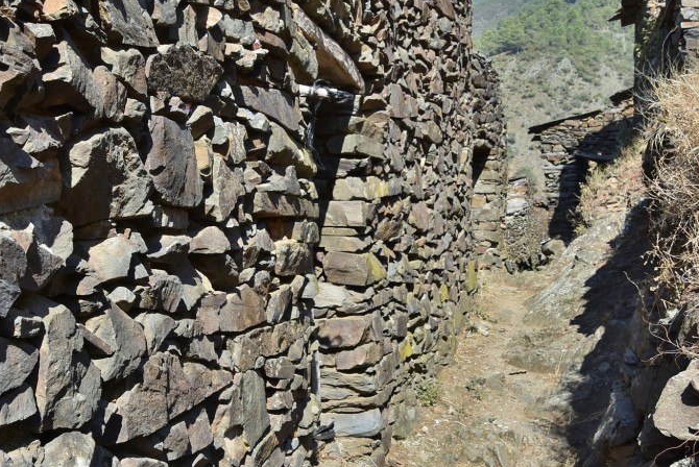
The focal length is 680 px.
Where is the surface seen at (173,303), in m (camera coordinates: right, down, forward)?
(-0.57, 0.23, 2.29)

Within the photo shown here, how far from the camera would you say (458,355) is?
23.0ft

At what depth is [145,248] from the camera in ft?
7.04

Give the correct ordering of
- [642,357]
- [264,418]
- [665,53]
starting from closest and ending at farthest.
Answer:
[264,418]
[642,357]
[665,53]

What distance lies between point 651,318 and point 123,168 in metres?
3.70

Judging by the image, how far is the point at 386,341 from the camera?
4.83 meters

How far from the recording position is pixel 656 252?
4.77 meters

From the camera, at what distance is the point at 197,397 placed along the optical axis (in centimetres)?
241

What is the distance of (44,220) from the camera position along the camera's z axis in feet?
5.97

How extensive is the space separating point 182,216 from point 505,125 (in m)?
10.0

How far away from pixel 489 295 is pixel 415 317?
3.78m

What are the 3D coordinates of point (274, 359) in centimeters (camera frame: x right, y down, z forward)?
(-32, 55, 305)

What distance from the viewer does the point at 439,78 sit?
6.64 meters

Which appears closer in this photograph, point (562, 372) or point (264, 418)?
point (264, 418)

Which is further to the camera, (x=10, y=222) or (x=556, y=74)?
(x=556, y=74)

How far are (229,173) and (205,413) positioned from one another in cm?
87

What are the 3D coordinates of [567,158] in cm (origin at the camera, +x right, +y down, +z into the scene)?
(527, -180, 1619)

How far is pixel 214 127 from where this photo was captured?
2.54 meters

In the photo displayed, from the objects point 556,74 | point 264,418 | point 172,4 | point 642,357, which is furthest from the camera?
point 556,74

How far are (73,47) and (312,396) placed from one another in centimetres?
225

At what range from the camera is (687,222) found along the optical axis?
4485 millimetres

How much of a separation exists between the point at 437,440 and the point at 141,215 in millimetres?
3791

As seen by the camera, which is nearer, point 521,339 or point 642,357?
point 642,357
